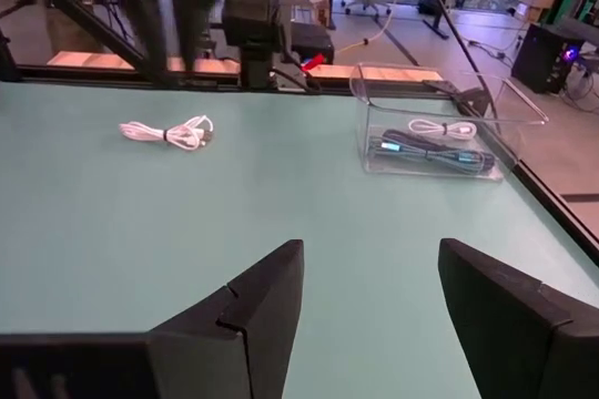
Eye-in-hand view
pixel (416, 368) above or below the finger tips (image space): Below
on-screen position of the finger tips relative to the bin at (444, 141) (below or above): Below
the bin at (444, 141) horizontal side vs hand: Right
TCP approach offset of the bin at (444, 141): 35.5 cm
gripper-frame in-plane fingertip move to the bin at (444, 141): Right: 11.2 cm / down: 4.0 cm
